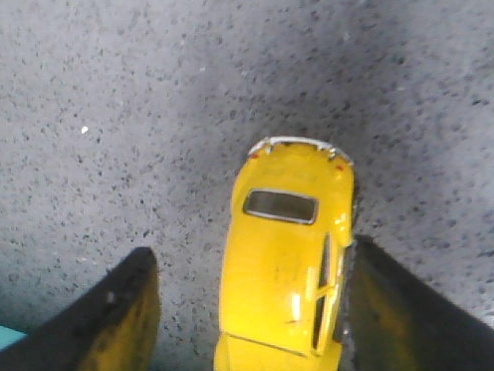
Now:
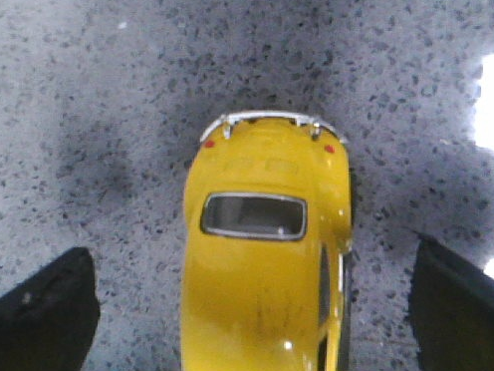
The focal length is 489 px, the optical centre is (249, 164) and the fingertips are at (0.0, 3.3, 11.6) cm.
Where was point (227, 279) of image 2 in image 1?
[257, 245]
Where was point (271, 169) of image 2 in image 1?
[297, 176]
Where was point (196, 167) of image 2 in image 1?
[244, 170]
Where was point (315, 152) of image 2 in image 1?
[329, 169]
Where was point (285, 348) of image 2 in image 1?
[292, 297]
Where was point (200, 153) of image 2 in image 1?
[247, 162]
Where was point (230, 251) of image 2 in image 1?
[261, 227]
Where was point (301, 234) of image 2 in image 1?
[312, 221]
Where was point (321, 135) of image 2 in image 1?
[335, 158]
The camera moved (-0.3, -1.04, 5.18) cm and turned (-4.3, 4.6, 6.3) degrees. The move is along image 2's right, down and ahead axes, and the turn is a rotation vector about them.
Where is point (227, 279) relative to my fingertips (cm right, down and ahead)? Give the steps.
In image 1: (257, 245)
Lens distortion: small
Without the rotation = (257, 245) rotated by (4.3, -4.6, -6.3) degrees = (225, 209)
Parallax in y = 209 - 279 = -70 px
Pixels from centre = 209 - 164 = 45 px
Depth = (focal length * move down - pixels from centre * move ahead) / parallax = (489 * (-1.04) - 45 * 5.18) / (-70) = (-508.56 - 233.1) / (-70) = -741.66 / (-70) = 10.6 cm
Right of the camera = (x - centre x) * depth / focal length = (227 - 249) * 10.6 / 489 = -0.5 cm
Down from the camera = (y - centre y) * depth / focal length = (279 - 164) * 10.6 / 489 = 2.5 cm
Offset = (right, down, depth) - fingertips = (-0.5, 2.5, 10.6) - (0.0, 3.3, 11.6) = (-0.5, -0.8, -1.0) cm
Is that point where the fingertips would close? maybe
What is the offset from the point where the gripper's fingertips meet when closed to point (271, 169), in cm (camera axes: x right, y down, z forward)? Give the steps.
In image 1: (297, 176)
Lens distortion: small
Without the rotation = (297, 176) rotated by (4.3, -4.6, -6.3) degrees = (257, 136)
Parallax in y = 136 - 169 = -33 px
Pixels from centre = 136 - 164 = -28 px
Depth = (focal length * move down - pixels from centre * move ahead) / parallax = (489 * (-1.04) - (-28) * 5.18) / (-33) = (-508.56 - (-145.04)) / (-33) = -363.52 / (-33) = 11.0 cm
Right of the camera = (x - centre x) * depth / focal length = (271 - 249) * 11.0 / 489 = 0.5 cm
Down from the camera = (y - centre y) * depth / focal length = (169 - 164) * 11.0 / 489 = 0.1 cm
Offset = (right, down, depth) - fingertips = (0.5, 0.1, 11.0) - (0.0, 3.3, 11.6) = (0.5, -3.2, -0.6) cm
Is that point where the fingertips would close? no
